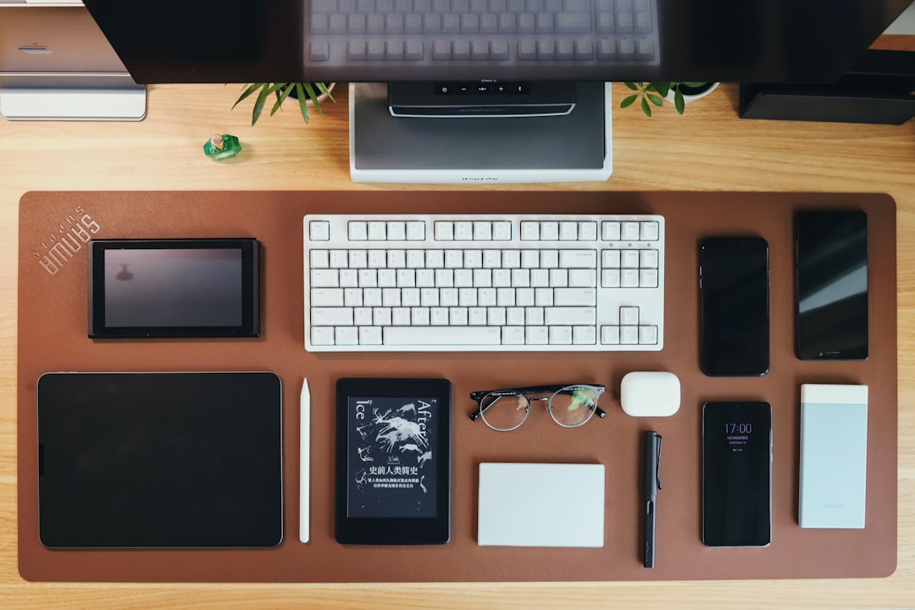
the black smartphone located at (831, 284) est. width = 0.069 m.
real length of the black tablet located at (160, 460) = 0.247 m.
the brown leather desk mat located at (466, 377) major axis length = 0.901 m.
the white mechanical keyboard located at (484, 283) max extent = 0.358 m.
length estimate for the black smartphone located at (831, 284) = 0.151 m.
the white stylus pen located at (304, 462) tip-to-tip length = 0.166 m.
